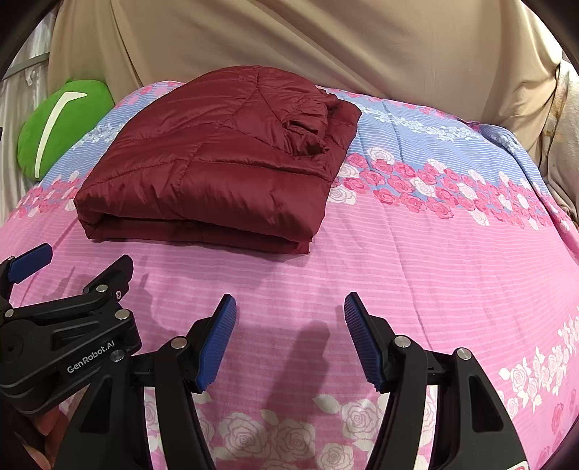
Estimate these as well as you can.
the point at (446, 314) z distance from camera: 14.1 centimeters
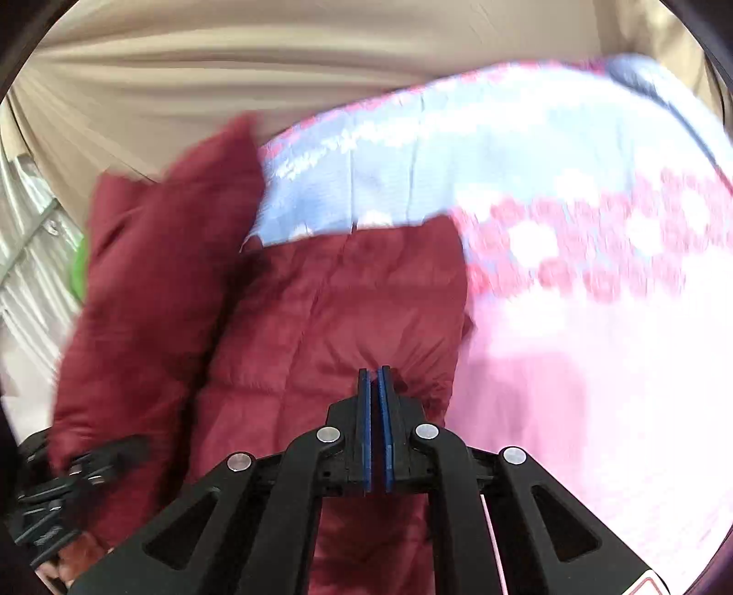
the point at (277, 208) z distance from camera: 34.2 centimeters
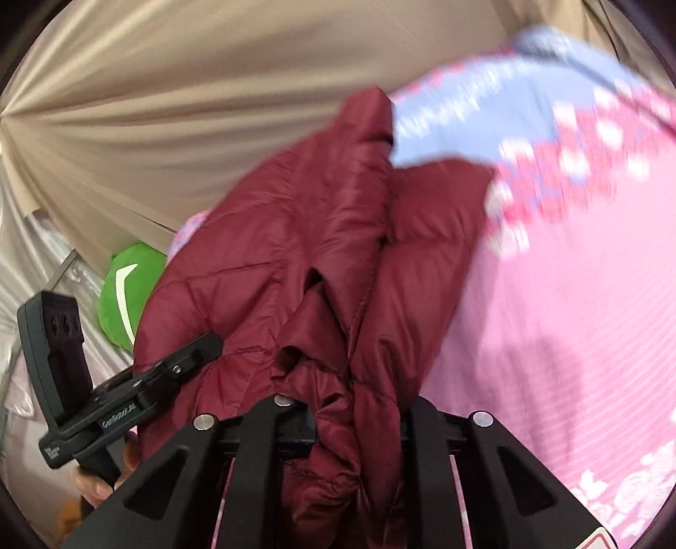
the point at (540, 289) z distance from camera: 13.2 centimeters
